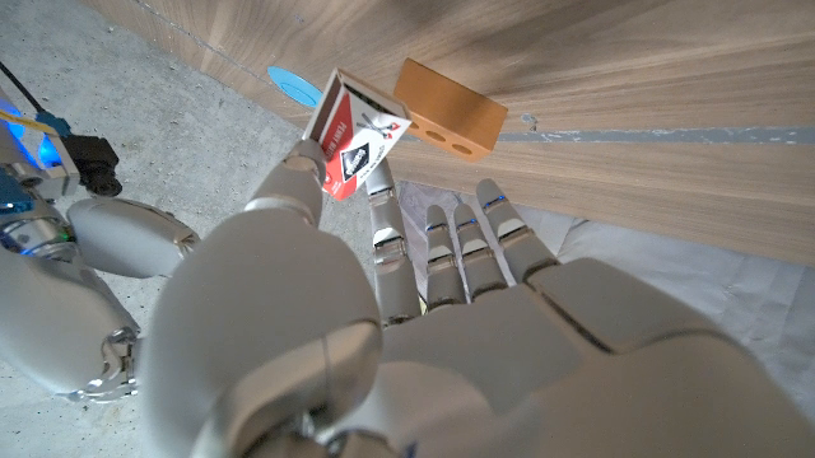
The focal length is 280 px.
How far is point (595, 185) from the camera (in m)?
0.327
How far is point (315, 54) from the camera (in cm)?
31.0
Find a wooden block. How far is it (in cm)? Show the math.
Location: (460, 118)
Endpoints: (395, 88), (496, 139)
Apparent span = √((496 − 395)² + (139 − 88)²) = 113 px
True span ≈ 9.9 cm
Depth = focal length × true span / apparent span = 280 × 9.9 / 113 = 24.5 cm
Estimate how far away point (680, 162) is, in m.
0.223
